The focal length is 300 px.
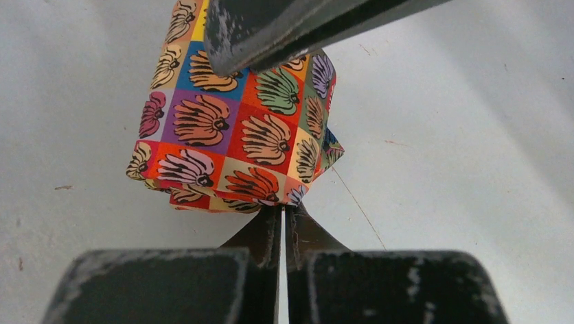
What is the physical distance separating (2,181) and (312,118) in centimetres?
15.2

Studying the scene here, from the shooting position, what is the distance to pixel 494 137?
0.194 meters

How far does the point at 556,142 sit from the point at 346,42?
16.2 cm

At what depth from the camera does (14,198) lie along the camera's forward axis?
14.2cm

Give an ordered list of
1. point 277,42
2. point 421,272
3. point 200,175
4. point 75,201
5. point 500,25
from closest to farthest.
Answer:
point 421,272 → point 277,42 → point 200,175 → point 75,201 → point 500,25

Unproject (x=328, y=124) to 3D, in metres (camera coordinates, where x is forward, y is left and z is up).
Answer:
(0.177, -0.025, 0.023)

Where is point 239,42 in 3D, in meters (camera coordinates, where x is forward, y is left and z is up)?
(0.078, 0.013, 0.032)

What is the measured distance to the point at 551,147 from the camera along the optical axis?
19.9 centimetres

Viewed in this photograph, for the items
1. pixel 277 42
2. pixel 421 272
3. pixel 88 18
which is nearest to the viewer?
pixel 421 272

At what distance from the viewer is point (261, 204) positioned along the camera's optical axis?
0.373 feet

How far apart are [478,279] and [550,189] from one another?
221 millimetres

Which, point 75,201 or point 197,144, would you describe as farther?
point 75,201

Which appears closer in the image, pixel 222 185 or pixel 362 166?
pixel 222 185

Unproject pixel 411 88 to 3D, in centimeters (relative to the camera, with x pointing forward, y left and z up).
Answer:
(19.2, -8.2, 4.8)

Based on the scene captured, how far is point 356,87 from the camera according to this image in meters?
0.185

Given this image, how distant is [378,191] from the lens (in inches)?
6.77

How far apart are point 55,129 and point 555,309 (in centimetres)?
29.7

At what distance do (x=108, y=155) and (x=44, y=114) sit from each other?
40 millimetres

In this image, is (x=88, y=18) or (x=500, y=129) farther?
(x=500, y=129)

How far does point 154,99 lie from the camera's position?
0.337ft

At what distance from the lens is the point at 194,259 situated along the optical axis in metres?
0.033

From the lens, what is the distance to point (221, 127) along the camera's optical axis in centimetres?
9.8
